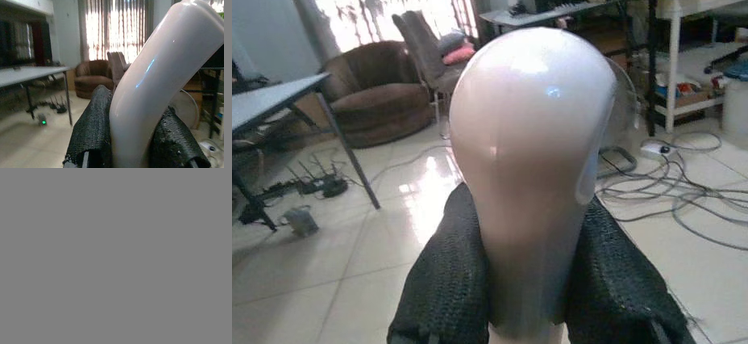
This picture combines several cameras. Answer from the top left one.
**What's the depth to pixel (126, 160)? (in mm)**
About 67 mm.

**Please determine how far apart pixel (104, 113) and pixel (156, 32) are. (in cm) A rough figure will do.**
Just about 4 cm.

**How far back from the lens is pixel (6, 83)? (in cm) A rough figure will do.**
Estimated at 92 cm.

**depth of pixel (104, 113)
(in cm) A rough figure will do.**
Somewhere near 7 cm.

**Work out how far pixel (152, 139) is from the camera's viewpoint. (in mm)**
The camera is 61 mm from pixel (152, 139).

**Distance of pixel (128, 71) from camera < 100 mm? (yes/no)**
Yes.

